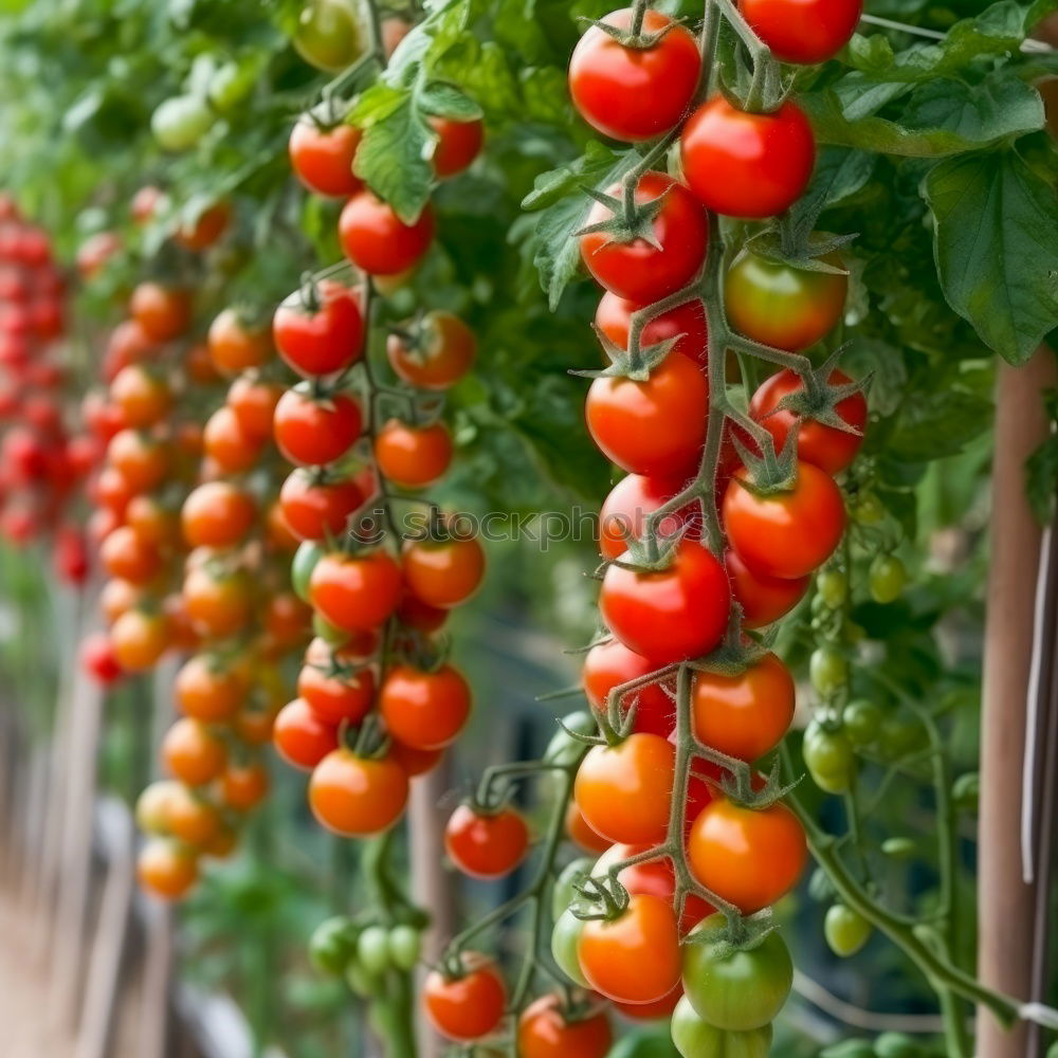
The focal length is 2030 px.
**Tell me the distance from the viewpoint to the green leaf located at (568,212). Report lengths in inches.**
Somewhere near 23.2 in.

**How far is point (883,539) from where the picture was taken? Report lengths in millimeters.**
About 683 mm from the camera.

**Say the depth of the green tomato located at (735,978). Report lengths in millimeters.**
Close to 532 mm.

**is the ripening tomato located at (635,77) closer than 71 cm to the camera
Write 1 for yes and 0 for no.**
1

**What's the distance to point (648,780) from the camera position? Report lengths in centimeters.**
The depth is 53.6 cm.

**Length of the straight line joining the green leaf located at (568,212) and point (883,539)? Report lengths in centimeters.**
Just about 17.2 cm.

